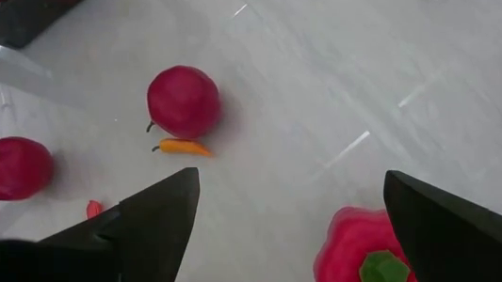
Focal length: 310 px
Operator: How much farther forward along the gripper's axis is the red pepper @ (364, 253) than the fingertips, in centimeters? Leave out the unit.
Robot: 4.5
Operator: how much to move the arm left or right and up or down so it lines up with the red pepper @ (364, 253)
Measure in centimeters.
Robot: 4.6 to the right, then 7.6 down
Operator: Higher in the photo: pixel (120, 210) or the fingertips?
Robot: the fingertips
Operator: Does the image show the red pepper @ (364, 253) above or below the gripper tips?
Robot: below
